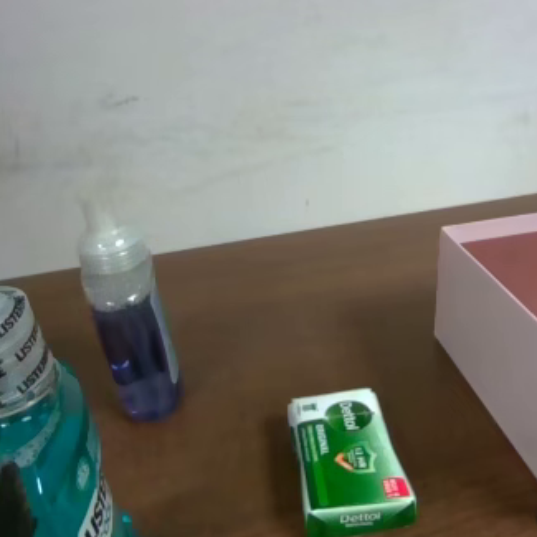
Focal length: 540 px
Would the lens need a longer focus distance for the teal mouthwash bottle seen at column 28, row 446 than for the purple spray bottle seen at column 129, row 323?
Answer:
no
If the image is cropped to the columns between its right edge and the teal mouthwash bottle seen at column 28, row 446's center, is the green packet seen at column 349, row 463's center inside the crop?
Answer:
yes
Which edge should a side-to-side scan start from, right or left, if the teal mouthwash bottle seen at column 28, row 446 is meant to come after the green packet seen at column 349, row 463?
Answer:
right
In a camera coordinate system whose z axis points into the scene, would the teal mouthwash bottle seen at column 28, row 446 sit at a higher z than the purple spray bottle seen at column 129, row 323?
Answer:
no
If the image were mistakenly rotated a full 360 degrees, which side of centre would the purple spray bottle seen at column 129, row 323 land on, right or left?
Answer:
left
